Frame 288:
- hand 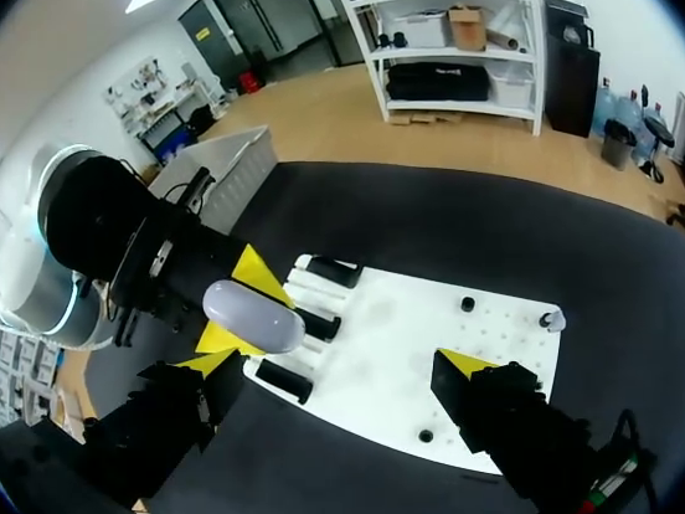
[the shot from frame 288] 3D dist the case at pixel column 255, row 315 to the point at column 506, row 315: 0.210 m
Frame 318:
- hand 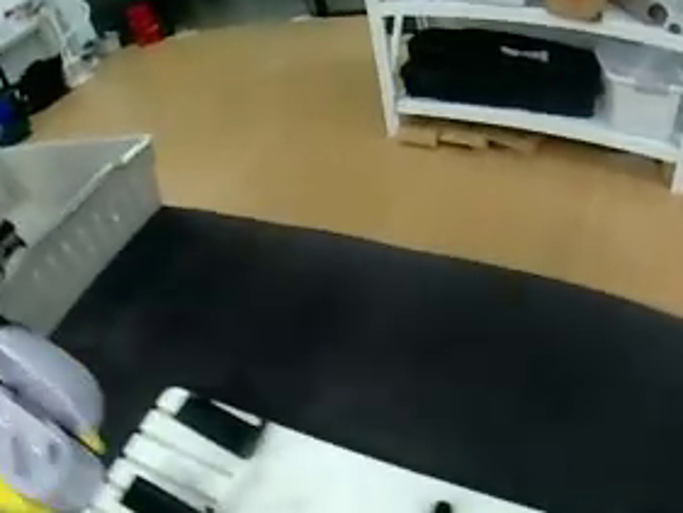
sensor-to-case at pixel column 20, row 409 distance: 0.120 m
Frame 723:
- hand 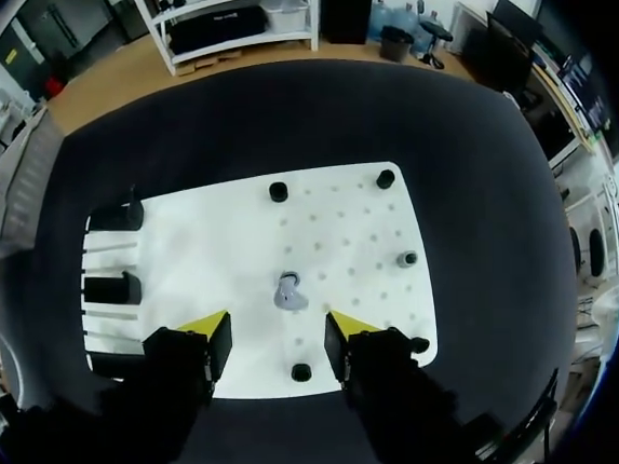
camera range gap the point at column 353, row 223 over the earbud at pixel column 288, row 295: 0.046 m
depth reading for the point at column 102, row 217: 0.127 m
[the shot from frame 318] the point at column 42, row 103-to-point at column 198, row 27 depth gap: 0.542 m
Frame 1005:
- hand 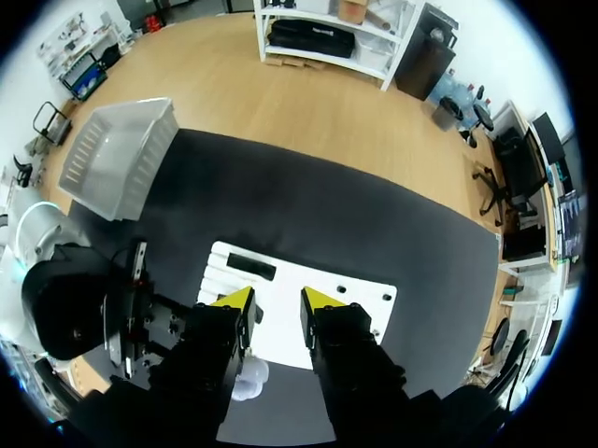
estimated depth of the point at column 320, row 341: 0.068 m
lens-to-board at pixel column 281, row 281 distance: 0.271 m
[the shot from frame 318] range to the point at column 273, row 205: 1.826 m
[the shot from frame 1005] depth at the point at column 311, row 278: 0.272 m
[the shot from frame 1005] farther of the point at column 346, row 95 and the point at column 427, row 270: the point at column 346, row 95
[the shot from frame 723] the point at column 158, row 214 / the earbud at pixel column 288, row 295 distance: 0.126 m
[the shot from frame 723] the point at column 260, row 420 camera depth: 0.119 m
